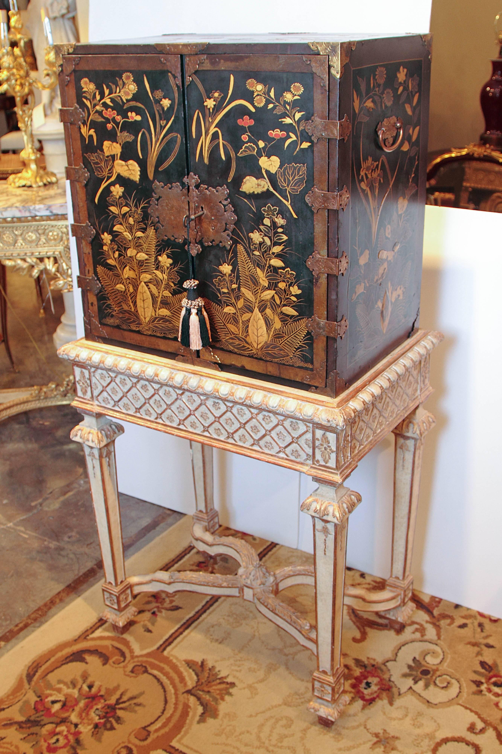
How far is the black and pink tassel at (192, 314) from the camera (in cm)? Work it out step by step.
Edge pixels: (194, 279), (194, 350)
True size ≈ 15.8 cm
Apparent size = 350 - 279 = 71 px
Focal length ≈ 740 px
Distance from the camera = focal length · true size / apparent size = 740 · 15.8 / 71 = 164.7 cm
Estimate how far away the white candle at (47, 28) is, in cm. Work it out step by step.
Edge pixels: (43, 7), (50, 45)
True size ≈ 16.7 cm
Apparent size = √((50 - 43)² + (45 - 7)²) = 39 px
Distance from the camera = focal length · true size / apparent size = 740 · 16.7 / 39 = 316.9 cm
